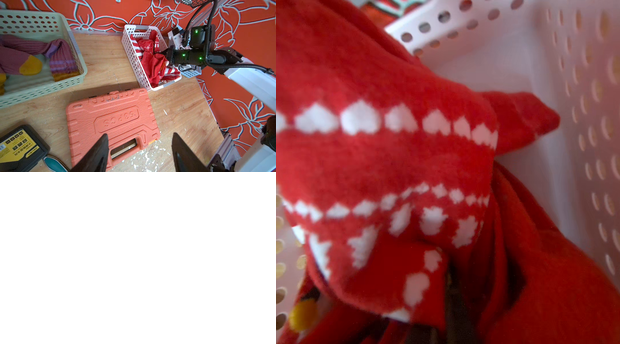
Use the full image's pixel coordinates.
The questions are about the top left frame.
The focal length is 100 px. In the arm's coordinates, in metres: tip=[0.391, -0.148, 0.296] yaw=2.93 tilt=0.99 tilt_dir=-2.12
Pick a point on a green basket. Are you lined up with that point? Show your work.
Green basket: pixel (44, 89)
Spot straight below the gripper: (101, 134)
Offset right in the picture ≈ -0.162 m
Offset up in the picture ≈ 0.098 m
Picture right, in the arm's axes = (cos(yaw), sin(yaw)) = (cos(2.93), sin(2.93)) = (-0.978, 0.210)
Picture up, in the arm's axes = (-sin(yaw), cos(yaw)) = (-0.210, -0.978)
Move = offset right × picture right + offset up × picture up = -0.162 × (-0.978, 0.210) + 0.098 × (-0.210, -0.978) = (0.138, -0.130) m
Goal = tip + move = (0.391, -0.148) + (0.138, -0.130) = (0.529, -0.278) m
Length of the move = √(0.138² + (-0.130)²) = 0.190 m
Lined up (within 0.02 m)? 0.190 ≥ 0.02, so no
